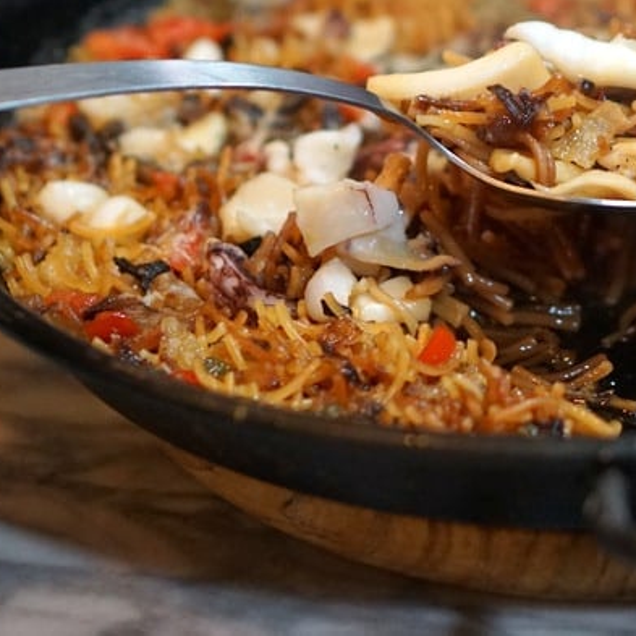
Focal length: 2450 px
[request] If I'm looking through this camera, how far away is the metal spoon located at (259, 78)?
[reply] 46.7 cm
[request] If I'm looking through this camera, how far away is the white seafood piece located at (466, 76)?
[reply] 47.9 cm
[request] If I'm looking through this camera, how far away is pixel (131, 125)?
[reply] 53.5 cm
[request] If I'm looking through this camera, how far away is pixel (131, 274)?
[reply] 48.4 cm
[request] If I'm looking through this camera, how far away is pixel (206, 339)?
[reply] 46.1 cm
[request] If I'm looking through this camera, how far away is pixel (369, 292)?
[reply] 47.0 cm
